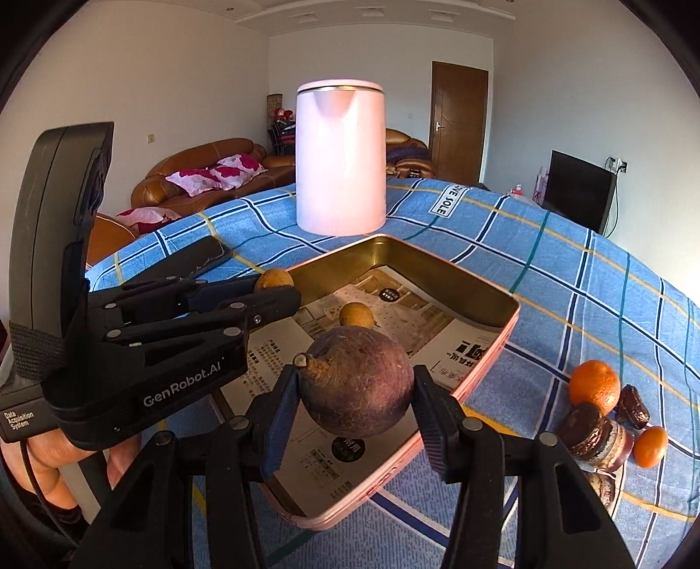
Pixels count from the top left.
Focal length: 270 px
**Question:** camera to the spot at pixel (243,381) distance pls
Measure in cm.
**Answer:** 17.0 cm

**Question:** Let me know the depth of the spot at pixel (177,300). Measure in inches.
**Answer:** 5.4 in

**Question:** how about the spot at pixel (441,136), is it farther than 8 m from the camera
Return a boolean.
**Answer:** false

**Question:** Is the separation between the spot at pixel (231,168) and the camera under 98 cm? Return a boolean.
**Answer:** false

